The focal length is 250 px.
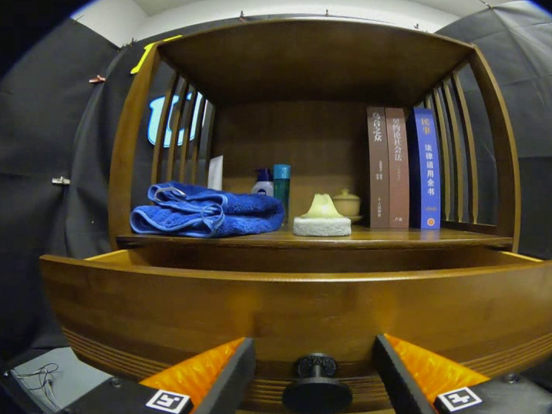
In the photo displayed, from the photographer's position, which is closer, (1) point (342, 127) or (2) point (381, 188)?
(2) point (381, 188)

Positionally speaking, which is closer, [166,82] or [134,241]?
[134,241]

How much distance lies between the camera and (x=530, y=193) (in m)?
0.510

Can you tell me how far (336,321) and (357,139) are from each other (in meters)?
0.558

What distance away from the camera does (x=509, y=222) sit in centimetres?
22.3

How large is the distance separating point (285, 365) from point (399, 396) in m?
0.082

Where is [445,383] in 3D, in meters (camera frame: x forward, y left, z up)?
(0.059, -0.066, -0.080)

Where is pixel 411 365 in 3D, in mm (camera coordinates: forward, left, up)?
(82, -61, -84)

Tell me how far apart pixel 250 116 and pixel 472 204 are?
56.0 centimetres

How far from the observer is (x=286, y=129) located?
614 mm

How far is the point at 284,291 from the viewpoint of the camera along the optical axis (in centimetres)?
13.5

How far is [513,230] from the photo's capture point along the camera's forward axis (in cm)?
21.5

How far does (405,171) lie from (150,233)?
0.428 m

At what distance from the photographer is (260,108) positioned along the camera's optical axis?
626 millimetres

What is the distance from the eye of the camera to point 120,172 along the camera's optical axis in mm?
301

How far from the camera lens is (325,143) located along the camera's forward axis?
599 mm

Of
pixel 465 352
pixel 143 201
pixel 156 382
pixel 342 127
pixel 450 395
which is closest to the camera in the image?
pixel 450 395
